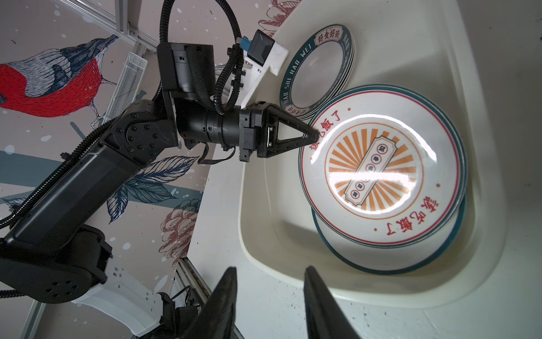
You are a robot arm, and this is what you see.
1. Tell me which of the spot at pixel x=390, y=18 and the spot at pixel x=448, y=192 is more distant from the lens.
The spot at pixel x=390, y=18, I'd say.
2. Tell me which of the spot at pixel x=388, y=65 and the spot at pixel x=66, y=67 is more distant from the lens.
The spot at pixel x=66, y=67, I'd say.
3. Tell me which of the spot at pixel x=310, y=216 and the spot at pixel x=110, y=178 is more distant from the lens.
The spot at pixel x=310, y=216, I'd say.
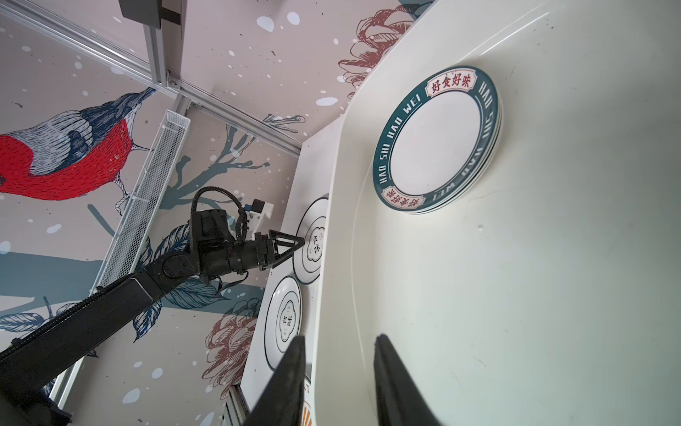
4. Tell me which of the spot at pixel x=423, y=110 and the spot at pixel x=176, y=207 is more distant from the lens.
The spot at pixel x=176, y=207, I'd say.
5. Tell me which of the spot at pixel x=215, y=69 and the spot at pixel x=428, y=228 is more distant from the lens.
The spot at pixel x=215, y=69, I'd say.
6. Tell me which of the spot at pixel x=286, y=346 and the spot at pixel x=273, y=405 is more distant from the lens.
The spot at pixel x=286, y=346, I'd say.
